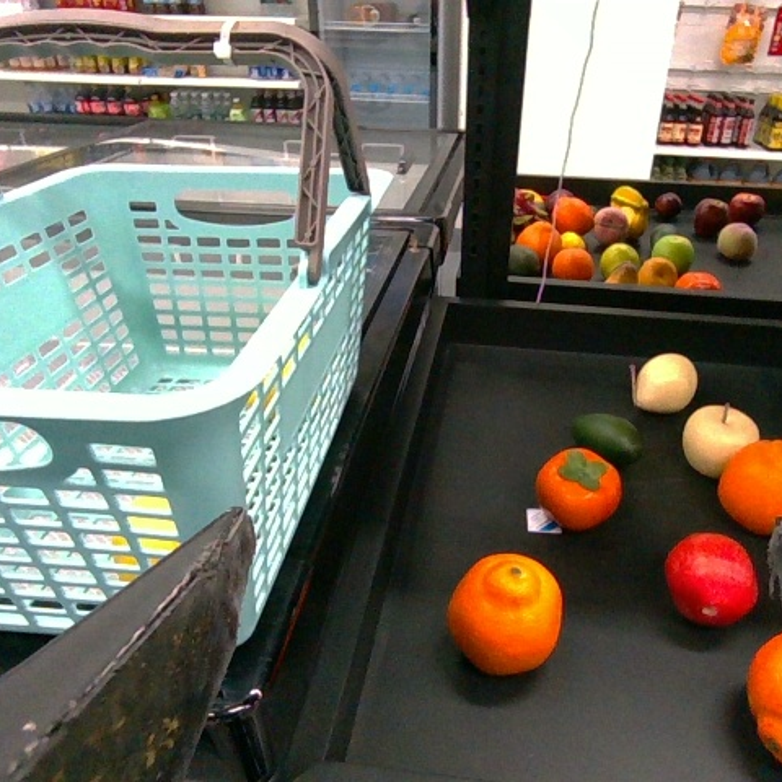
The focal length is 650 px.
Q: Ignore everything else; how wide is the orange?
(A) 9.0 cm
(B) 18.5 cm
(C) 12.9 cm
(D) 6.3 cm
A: (A)
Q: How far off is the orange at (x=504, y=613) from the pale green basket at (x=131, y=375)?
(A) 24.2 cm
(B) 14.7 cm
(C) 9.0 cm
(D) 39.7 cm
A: (D)
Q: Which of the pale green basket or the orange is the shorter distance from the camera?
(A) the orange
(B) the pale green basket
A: (A)
